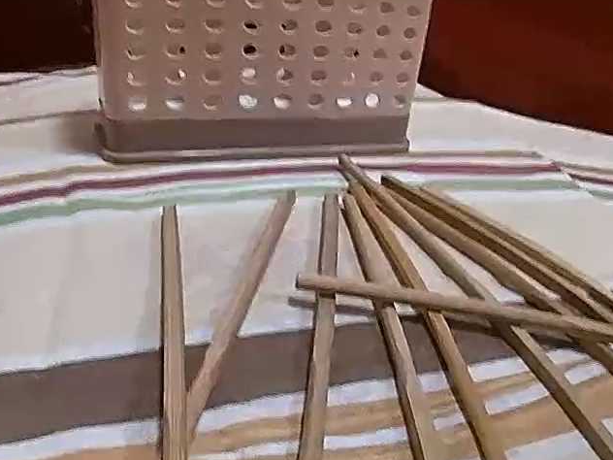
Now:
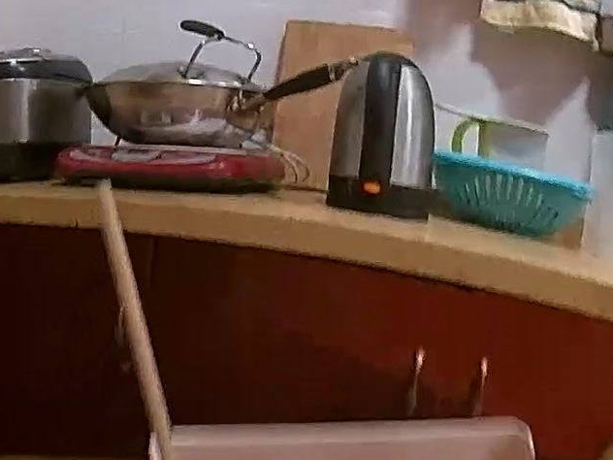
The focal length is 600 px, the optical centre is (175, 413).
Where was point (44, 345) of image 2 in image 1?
[7, 23]
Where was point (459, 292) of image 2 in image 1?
out of view
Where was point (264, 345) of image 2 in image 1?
out of view
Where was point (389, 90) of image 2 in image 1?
out of view
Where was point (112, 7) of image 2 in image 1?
out of view
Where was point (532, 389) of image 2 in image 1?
[468, 15]
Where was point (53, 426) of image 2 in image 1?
hidden
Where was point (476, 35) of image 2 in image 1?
out of view
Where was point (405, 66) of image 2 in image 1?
out of view
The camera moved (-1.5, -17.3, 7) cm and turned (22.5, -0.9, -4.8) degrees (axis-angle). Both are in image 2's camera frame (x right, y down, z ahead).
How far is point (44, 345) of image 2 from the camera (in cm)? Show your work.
Same point in image 1: (7, 23)
Lens distortion: too large to triangulate
Estimated depth ≈ 80.8 cm
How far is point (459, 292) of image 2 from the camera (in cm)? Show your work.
Same point in image 1: out of view, so can't triangulate
Estimated depth ≈ 57.2 cm
